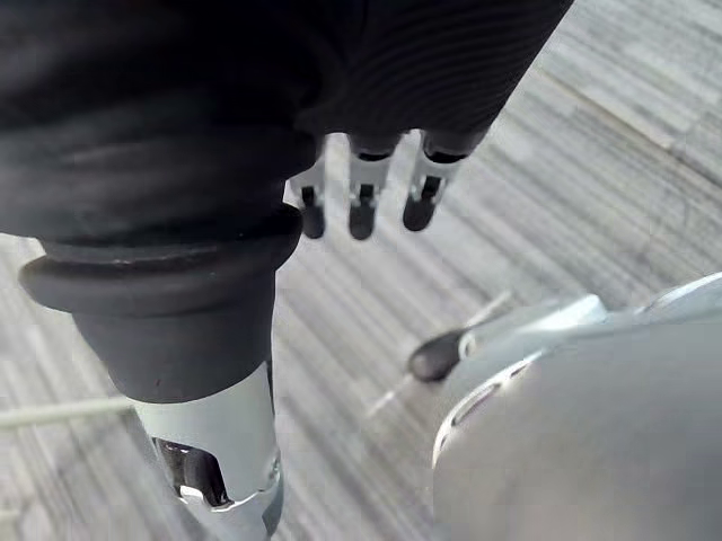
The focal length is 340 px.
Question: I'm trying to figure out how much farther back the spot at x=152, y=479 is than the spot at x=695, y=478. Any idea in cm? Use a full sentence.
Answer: The depth of the spot at x=152, y=479 minus the depth of the spot at x=695, y=478 comes out to 49.6 centimeters.

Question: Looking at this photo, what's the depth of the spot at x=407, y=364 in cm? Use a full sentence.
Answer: The spot at x=407, y=364 lies at roughly 55.0 centimeters from the camera.

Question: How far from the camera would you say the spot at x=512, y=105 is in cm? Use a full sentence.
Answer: The range from the camera to the spot at x=512, y=105 is 60.6 centimeters.

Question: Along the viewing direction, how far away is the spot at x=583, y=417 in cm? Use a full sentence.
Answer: In this image, the depth of the spot at x=583, y=417 is roughly 16.5 centimeters.

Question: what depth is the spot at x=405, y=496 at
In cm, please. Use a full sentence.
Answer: Seen from the camera, the spot at x=405, y=496 lies at a depth of 50.9 centimeters.

